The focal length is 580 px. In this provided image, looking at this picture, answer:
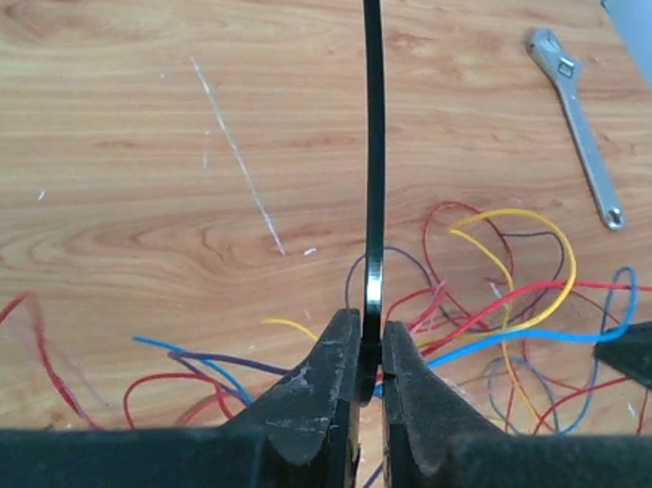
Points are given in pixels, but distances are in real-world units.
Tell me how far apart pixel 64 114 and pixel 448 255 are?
28.2 cm

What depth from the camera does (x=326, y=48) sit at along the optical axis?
0.501 metres

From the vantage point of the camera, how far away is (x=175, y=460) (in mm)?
34

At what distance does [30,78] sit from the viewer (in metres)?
0.383

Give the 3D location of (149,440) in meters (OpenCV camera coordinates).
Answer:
(-0.010, 0.012, 0.035)

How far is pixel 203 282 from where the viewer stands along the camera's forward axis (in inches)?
14.25

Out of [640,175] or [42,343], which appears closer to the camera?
[42,343]

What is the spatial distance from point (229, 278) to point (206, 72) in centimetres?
16.5

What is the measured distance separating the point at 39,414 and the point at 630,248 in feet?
1.647

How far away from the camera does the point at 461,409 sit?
86 mm

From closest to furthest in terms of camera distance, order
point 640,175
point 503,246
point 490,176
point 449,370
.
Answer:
point 449,370 → point 503,246 → point 490,176 → point 640,175

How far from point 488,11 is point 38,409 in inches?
22.46

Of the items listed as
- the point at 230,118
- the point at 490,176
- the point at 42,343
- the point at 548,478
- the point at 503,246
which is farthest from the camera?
the point at 490,176

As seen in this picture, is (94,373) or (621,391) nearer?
(94,373)

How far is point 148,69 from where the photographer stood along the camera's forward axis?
0.421 m

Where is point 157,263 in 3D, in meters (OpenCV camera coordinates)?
(-0.100, 0.012, 0.357)

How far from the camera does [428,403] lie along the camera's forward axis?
88 millimetres

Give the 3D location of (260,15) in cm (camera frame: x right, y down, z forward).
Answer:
(-5.3, -18.8, 48.9)

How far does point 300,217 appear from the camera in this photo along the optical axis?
411 mm

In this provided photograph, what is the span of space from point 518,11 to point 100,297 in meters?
0.554

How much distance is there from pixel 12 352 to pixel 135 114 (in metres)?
0.173

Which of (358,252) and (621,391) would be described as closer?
(358,252)

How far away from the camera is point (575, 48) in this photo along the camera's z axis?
2.188ft
